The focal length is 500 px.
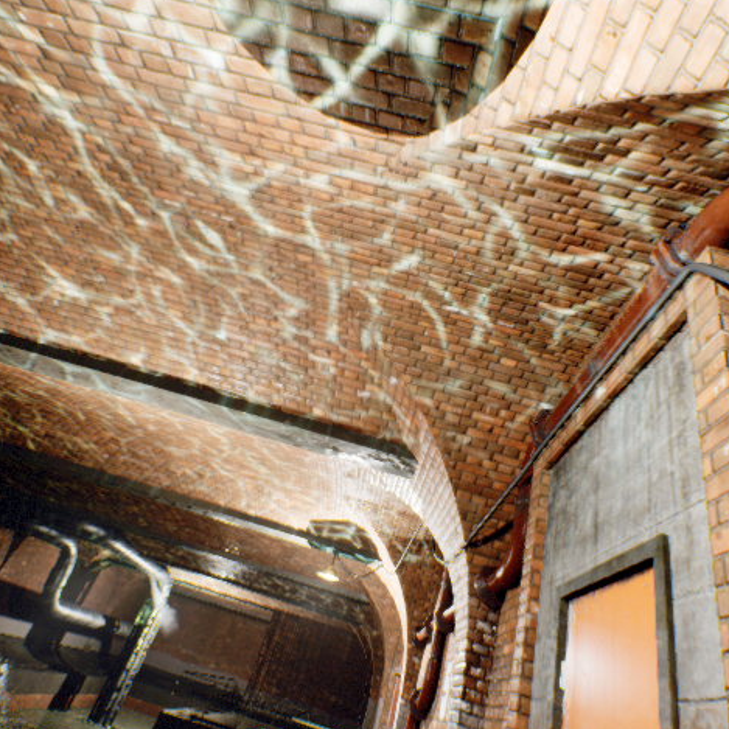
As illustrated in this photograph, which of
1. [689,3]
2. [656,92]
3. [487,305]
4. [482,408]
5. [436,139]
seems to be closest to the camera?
[689,3]

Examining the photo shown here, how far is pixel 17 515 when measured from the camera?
1688 centimetres

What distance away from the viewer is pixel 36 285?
215 inches

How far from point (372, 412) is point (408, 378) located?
0.87 meters

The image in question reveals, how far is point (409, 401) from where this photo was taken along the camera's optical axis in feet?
16.0

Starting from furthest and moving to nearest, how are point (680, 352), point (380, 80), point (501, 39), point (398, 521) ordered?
1. point (398, 521)
2. point (380, 80)
3. point (680, 352)
4. point (501, 39)

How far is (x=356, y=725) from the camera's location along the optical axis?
2036 centimetres

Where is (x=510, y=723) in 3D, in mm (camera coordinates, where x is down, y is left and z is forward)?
(2258, -928, 3087)

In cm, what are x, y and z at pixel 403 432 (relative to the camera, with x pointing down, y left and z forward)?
(75, -44, 542)

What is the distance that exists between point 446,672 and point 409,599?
2.74m

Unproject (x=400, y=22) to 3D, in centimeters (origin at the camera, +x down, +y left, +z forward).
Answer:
(-156, -17, 225)

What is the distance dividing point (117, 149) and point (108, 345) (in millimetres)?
2731

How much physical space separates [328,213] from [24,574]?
23.0m

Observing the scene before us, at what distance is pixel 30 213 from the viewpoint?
15.4 ft

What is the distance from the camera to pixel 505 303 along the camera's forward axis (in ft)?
12.6

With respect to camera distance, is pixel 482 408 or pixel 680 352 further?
pixel 482 408

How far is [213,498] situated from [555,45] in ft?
31.9

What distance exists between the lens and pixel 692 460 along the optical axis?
2.00 m

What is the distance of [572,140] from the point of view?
2.31 metres

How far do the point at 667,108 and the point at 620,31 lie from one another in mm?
321

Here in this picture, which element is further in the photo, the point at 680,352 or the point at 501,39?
the point at 680,352

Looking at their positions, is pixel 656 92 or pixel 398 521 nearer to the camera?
pixel 656 92

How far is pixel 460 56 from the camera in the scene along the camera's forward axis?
230 centimetres
